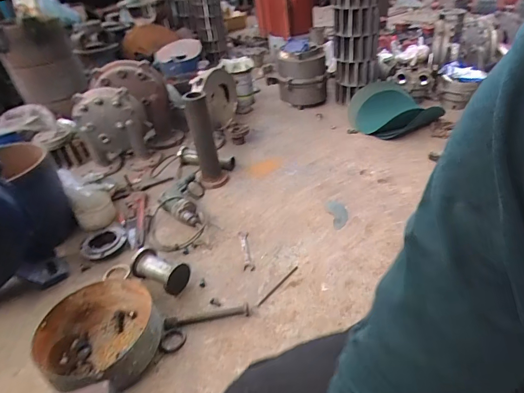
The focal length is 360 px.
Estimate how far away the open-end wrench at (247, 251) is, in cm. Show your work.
Edges: (245, 232), (250, 271)
Physical size across the view ~ 12.5 cm
Size in pixels = sqrt((250 - 245)**2 + (271 - 232)**2) = 39 px
Distance from the camera = focal length * physical size / size in pixels = 360 * 12.5 / 39 = 115.4 cm
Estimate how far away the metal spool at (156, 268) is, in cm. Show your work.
Edges: (132, 258), (188, 282)
Physical size across the view ~ 17.5 cm
Size in pixels = sqrt((188 - 132)**2 + (282 - 258)**2) = 61 px
Distance from the camera = focal length * physical size / size in pixels = 360 * 17.5 / 61 = 103.3 cm
